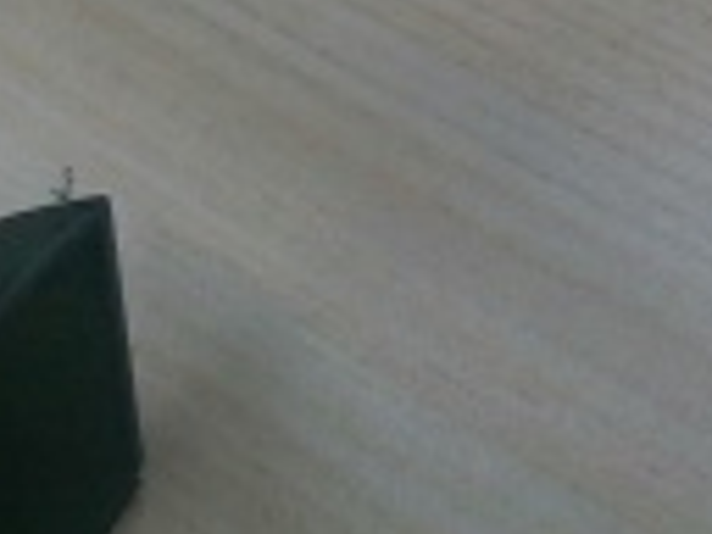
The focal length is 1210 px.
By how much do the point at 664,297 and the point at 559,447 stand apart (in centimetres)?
1.6

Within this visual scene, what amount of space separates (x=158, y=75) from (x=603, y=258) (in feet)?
0.149

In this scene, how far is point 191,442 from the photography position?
0.103 metres

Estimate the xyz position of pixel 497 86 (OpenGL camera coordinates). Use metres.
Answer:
(0.013, 0.017, -0.111)

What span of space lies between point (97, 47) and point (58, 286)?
0.047 m

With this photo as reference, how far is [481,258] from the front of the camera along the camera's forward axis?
0.105m

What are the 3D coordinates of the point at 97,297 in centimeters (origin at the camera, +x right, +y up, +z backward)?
(-1.6, -0.2, -8.3)

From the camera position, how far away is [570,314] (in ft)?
0.333

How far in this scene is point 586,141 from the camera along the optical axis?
4.22 inches

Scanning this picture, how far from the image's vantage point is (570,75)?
0.361 feet

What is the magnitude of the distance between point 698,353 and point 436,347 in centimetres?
2.2

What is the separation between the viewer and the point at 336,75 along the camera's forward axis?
0.114 metres

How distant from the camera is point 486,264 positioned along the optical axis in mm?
104

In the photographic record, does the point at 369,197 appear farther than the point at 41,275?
Yes

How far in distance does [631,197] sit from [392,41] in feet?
0.091

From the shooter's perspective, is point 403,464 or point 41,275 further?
point 403,464

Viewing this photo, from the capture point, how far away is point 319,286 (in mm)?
107

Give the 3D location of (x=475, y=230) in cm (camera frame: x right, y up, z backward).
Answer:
(1.1, 0.3, -10.6)

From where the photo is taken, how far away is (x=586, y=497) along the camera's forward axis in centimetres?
9.6

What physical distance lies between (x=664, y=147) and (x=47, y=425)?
5.7 cm
